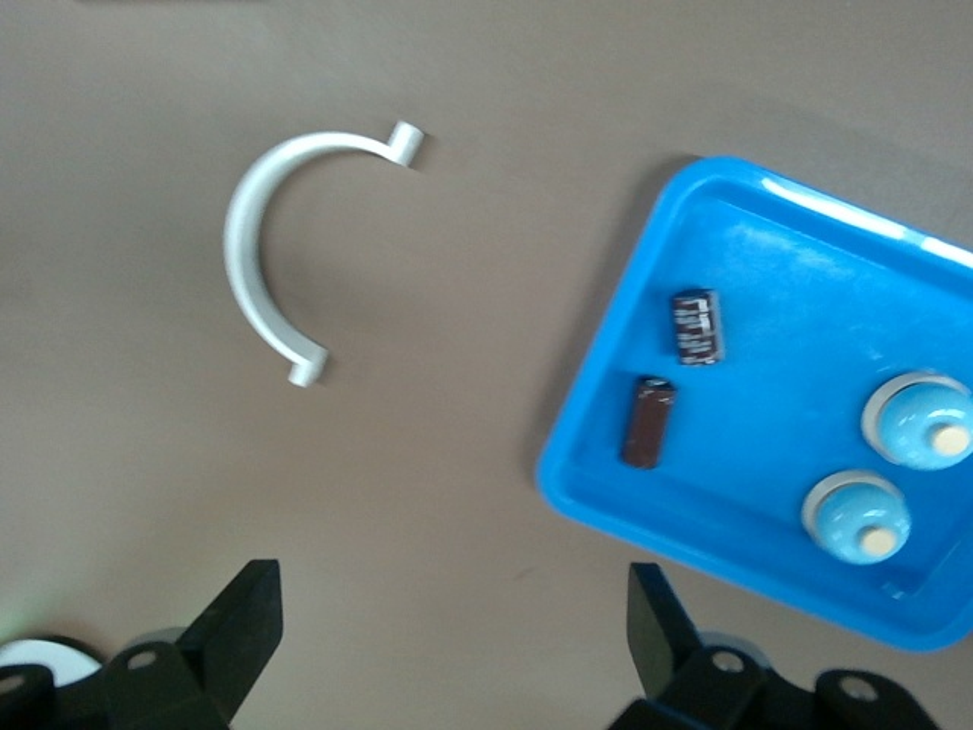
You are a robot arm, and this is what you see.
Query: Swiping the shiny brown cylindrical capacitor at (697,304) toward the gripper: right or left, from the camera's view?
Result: left
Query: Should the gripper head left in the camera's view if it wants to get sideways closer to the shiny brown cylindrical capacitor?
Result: no
